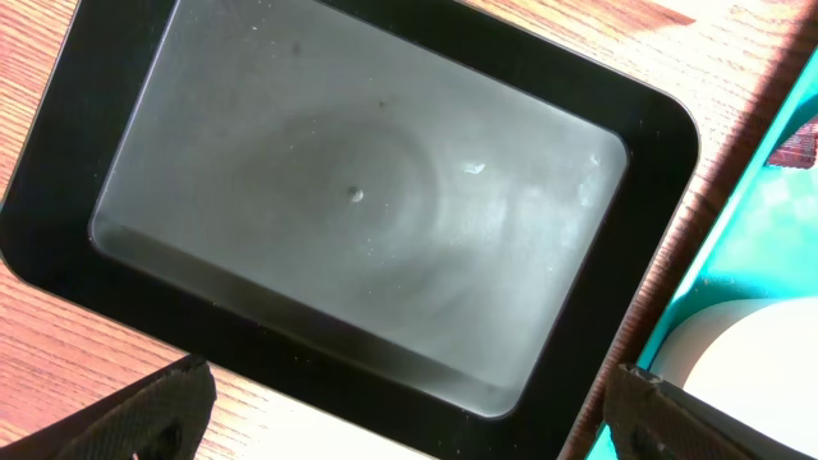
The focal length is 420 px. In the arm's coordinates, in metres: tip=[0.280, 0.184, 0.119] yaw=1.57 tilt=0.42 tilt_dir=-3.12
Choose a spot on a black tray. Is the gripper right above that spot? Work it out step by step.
Black tray: at (320, 353)
Where the gripper would land: (411, 285)
Error right in the picture ≈ -0.049 m
Error up in the picture ≈ -0.038 m
Picture right, in the arm's axes = (cos(yaw), sin(yaw)) = (cos(1.57), sin(1.57)) = (0.001, 1.000)
Picture up, in the arm's axes = (-sin(yaw), cos(yaw)) = (-1.000, 0.001)
Move = error right · picture right + error up · picture up = -0.049 · (0.001, 1.000) + (-0.038) · (-1.000, 0.001) = (0.038, -0.049) m
New position = tip + move = (0.280, 0.184) + (0.038, -0.049) = (0.318, 0.135) m
Distance to move = √(0.038² + (-0.049)²) = 0.062 m
Lined up (within 0.02 m)? 0.062 ≥ 0.02, so no
